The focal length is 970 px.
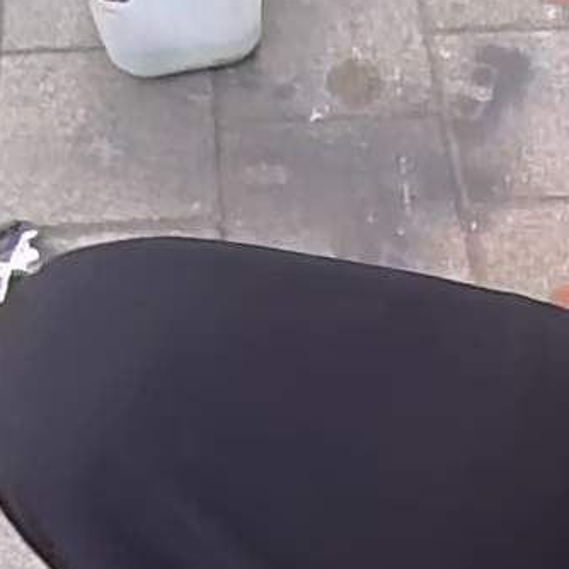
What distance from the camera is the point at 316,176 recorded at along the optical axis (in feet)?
3.418

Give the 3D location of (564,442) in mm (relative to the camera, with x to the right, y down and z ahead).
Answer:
(113, 64, 386)

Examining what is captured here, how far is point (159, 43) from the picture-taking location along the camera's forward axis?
1046 millimetres

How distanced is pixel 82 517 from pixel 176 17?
77.6 centimetres

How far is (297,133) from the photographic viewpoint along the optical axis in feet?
3.513

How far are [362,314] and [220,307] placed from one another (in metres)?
0.058

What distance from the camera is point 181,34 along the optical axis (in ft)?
3.426

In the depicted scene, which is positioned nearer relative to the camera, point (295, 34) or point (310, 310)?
point (310, 310)

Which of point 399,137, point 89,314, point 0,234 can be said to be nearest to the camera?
point 89,314

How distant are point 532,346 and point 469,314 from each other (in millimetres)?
29

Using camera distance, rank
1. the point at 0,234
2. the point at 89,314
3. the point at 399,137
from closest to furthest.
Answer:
the point at 89,314 → the point at 0,234 → the point at 399,137

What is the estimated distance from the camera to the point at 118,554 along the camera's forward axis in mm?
341

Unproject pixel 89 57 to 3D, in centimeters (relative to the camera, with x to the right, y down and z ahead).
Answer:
(-21.8, -25.4, 110.6)

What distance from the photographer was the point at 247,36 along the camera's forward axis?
3.551 ft

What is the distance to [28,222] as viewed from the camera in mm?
1002

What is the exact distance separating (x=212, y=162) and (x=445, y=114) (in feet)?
0.883

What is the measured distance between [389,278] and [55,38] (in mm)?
828

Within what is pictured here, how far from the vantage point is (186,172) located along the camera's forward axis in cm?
104.4

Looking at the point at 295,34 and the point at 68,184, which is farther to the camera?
the point at 295,34

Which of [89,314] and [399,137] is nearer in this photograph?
[89,314]

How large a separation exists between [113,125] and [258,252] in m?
0.711

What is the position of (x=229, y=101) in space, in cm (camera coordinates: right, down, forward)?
(-6.1, -20.3, 109.0)

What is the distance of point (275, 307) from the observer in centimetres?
37.9
